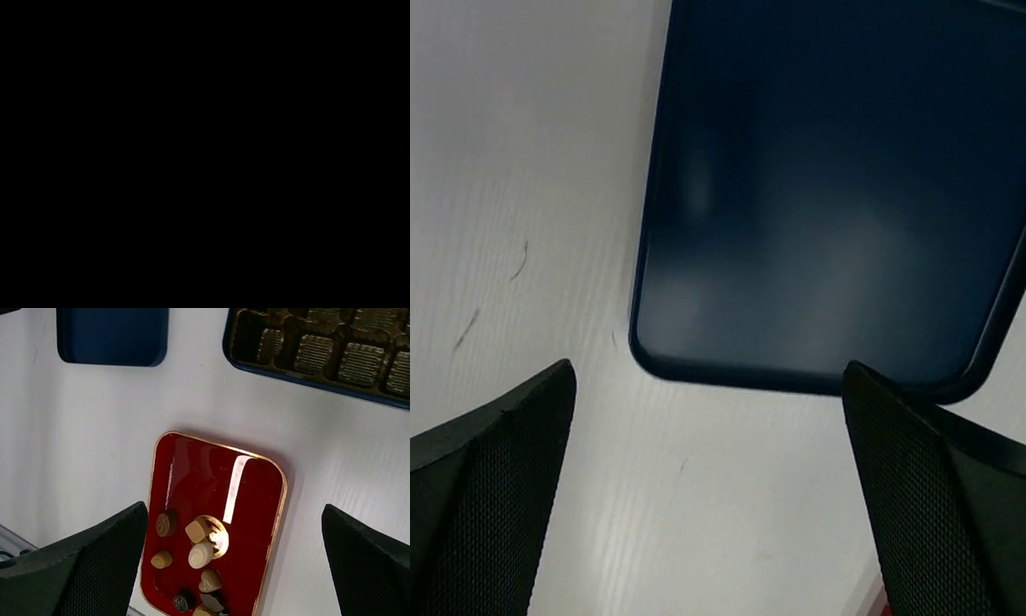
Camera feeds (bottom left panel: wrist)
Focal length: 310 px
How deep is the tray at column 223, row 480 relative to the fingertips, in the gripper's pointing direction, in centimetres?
13.8 centimetres
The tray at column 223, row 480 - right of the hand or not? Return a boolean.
false
